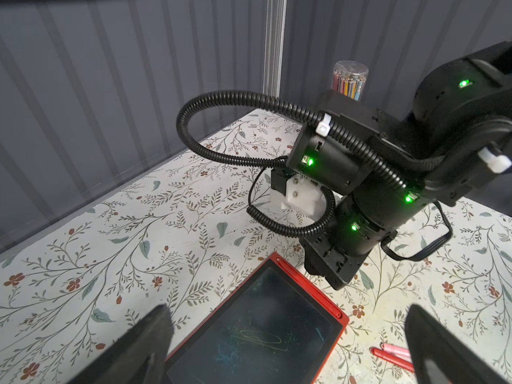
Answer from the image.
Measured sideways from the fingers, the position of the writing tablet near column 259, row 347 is 0.03 meters to the left.
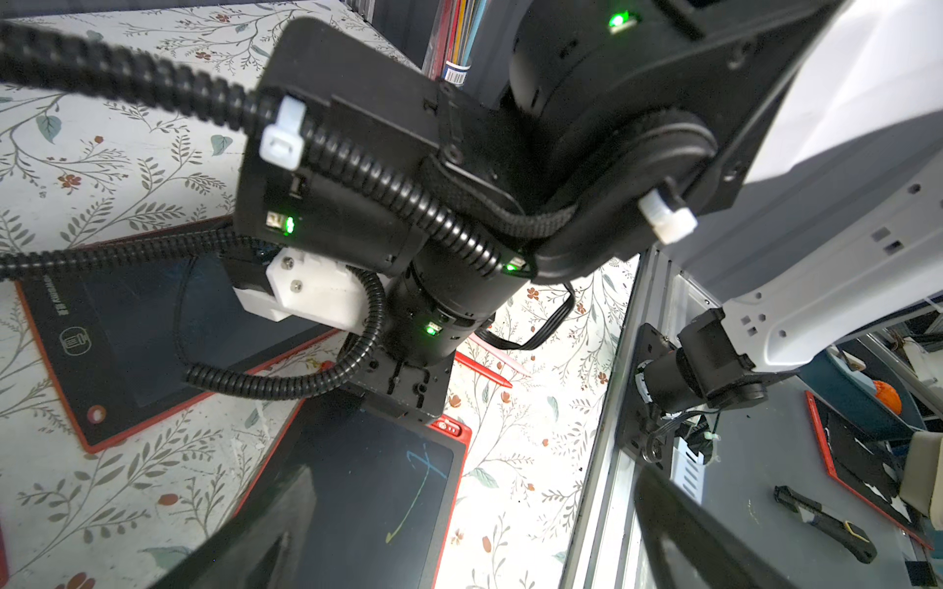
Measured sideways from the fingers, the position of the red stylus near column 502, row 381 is 0.03 meters to the right.
